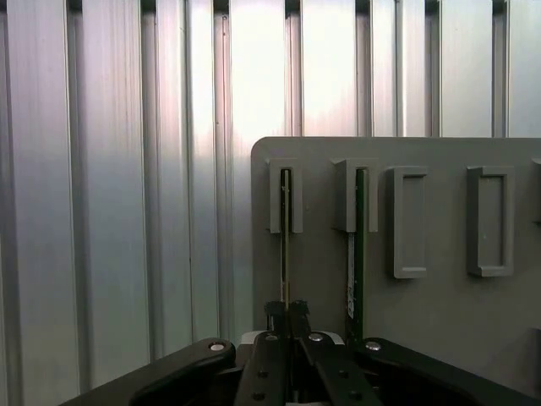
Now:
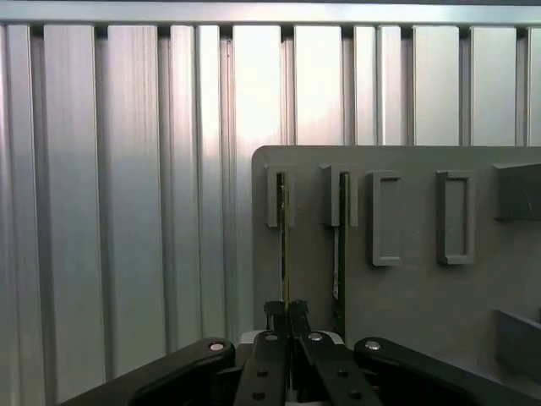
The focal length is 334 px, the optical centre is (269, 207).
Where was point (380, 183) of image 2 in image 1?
[403, 181]
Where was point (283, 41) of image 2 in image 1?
[288, 17]
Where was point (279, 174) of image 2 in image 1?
[283, 171]
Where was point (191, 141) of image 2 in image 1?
[180, 132]
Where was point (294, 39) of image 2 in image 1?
[300, 14]
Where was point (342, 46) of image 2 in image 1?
[356, 23]
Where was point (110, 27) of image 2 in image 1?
[85, 0]
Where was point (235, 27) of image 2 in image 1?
[232, 1]
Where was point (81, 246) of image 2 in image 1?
[51, 255]
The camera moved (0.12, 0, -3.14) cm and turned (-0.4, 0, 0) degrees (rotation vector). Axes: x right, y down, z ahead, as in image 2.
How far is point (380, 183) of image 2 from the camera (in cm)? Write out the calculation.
Same point in image 1: (403, 181)
Lens distortion: small
With the camera's turn undone = (403, 181) rotated by (0.4, 0, 0) degrees = (403, 179)
Shift in x = 403 - 380 = 23 px
Pixels from centre = 403 - 269 = 134 px
Depth = (focal length * move right - pixels from centre * move ahead) / shift = (334 * 0.12 - 134 * (-3.14)) / 23 = (40.08 - (-420.76)) / 23 = 460.84 / 23 = 20.0 cm
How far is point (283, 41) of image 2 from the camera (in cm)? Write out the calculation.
Same point in image 1: (288, 17)
Lens distortion: small
With the camera's turn undone = (288, 17) rotated by (0.4, 0, 0) degrees = (288, 14)
Shift in y = 14 - 41 = -27 px
Pixels from centre = 14 - 207 = -193 px
Depth = (focal length * move down - pixels from centre * move ahead) / shift = (334 * 0 - (-193) * (-3.14)) / (-27) = (0 - 606.02) / (-27) = -606.02 / (-27) = 22.4 cm
